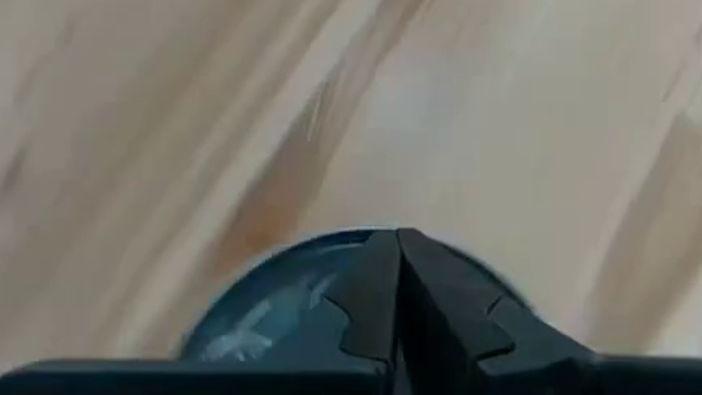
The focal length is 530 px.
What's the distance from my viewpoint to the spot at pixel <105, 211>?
approx. 134 mm
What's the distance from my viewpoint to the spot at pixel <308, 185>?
approx. 141 mm
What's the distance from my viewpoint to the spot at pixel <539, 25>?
approx. 154 mm
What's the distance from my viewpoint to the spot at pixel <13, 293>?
approx. 130 mm
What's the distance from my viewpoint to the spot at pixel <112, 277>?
approx. 133 mm
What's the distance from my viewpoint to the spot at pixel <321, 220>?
approx. 141 mm
